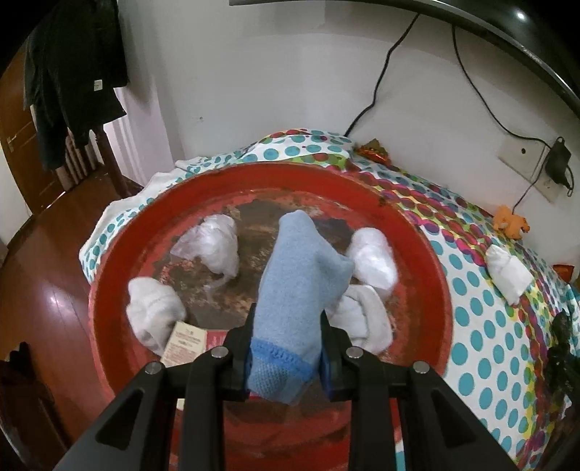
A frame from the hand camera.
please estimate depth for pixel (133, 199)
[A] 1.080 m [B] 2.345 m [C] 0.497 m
C
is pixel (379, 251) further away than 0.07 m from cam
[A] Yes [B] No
A
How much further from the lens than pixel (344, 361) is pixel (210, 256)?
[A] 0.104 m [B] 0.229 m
A
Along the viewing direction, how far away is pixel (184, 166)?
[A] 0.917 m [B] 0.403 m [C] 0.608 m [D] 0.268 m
C
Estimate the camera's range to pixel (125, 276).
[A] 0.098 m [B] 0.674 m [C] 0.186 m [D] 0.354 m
C
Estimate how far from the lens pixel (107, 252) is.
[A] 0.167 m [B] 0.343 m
A
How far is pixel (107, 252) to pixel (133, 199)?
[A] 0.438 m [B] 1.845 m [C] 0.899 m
A
